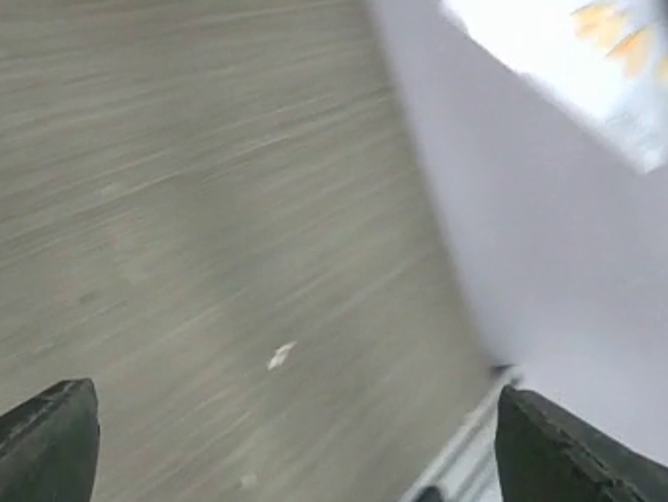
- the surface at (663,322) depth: 75.6 centimetres
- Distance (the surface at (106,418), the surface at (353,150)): 34.0 centimetres
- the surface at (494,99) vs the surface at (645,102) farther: The surface at (494,99)
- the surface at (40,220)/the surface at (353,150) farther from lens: The surface at (353,150)
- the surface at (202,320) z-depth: 51.3 centimetres
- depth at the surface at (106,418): 43.9 centimetres
